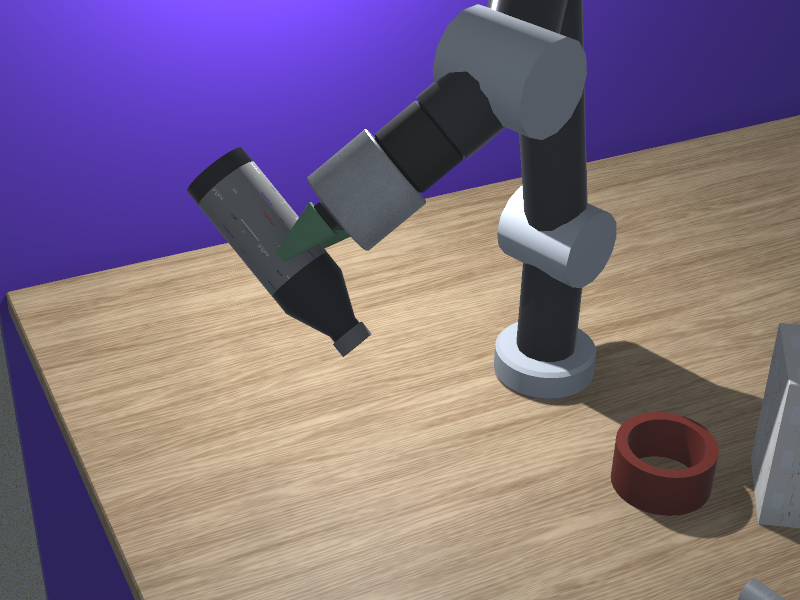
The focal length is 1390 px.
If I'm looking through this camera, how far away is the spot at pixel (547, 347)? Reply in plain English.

Around 1.5 m.

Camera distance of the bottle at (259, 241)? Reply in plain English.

Its depth is about 1.1 m.

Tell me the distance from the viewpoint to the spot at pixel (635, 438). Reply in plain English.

The depth is 1.4 m.

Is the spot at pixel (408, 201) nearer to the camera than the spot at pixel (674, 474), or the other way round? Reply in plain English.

the spot at pixel (408, 201)

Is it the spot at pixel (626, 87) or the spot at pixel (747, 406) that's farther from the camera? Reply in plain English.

The more distant is the spot at pixel (626, 87).

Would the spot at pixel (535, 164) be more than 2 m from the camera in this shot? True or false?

false

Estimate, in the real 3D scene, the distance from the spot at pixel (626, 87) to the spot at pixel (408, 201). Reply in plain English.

My estimate is 0.9 m.

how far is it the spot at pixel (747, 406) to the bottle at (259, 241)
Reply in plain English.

Close to 0.6 m.

